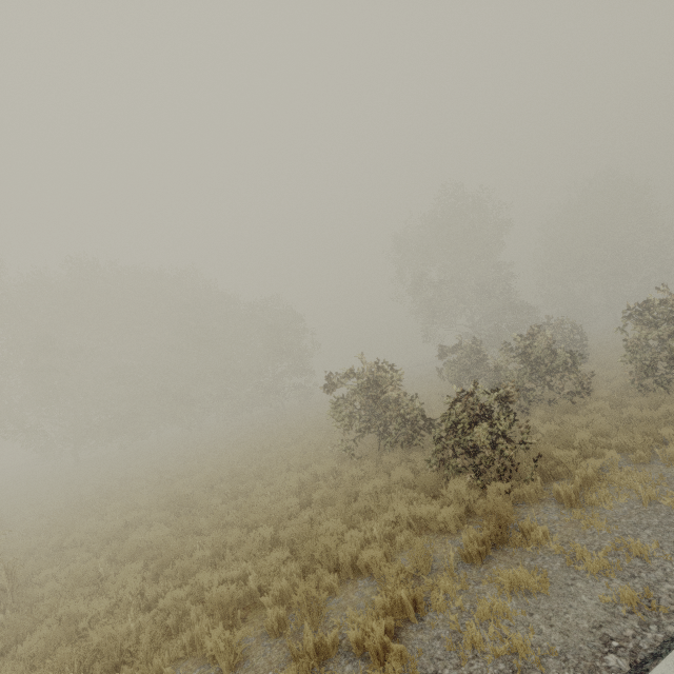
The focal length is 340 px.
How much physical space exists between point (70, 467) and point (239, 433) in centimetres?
1544

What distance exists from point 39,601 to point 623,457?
13770mm

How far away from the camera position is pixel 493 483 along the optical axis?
23.6 ft

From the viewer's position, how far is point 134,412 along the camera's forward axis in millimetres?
27391

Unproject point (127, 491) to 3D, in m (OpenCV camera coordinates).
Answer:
(-9.58, 7.07, 15.45)

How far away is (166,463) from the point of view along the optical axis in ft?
67.5

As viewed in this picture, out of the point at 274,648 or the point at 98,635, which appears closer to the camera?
the point at 274,648

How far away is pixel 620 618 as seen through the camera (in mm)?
3965

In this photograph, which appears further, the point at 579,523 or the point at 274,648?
the point at 579,523

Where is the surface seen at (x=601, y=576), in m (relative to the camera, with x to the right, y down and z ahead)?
(3.65, 3.30, 4.64)

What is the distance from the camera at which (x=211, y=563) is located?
789 centimetres

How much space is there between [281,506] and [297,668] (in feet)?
16.2

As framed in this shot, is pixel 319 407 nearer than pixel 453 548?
No

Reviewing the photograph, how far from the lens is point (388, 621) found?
4402 mm

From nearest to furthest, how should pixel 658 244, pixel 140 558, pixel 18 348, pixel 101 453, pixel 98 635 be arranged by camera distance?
1. pixel 98 635
2. pixel 140 558
3. pixel 18 348
4. pixel 101 453
5. pixel 658 244

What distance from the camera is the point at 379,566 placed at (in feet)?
19.2

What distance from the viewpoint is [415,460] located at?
1075cm

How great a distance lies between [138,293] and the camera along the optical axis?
3216 cm

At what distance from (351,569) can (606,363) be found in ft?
63.2

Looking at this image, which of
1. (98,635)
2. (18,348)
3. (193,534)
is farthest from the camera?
(18,348)

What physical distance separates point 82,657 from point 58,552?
6847mm
